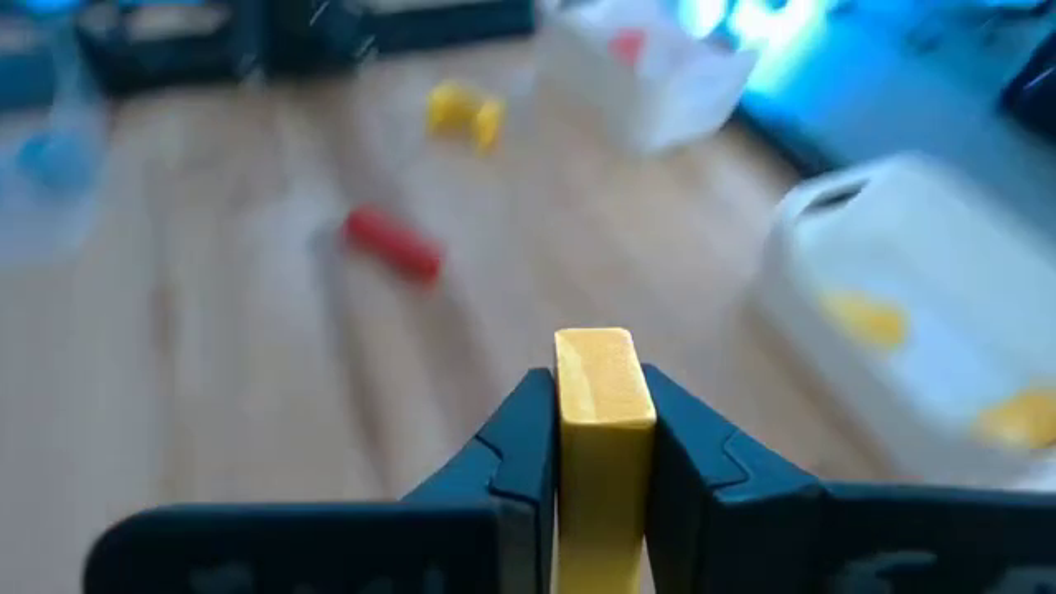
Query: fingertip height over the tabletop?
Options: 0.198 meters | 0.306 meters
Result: 0.198 meters
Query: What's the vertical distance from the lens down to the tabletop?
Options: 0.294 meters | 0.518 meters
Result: 0.294 meters
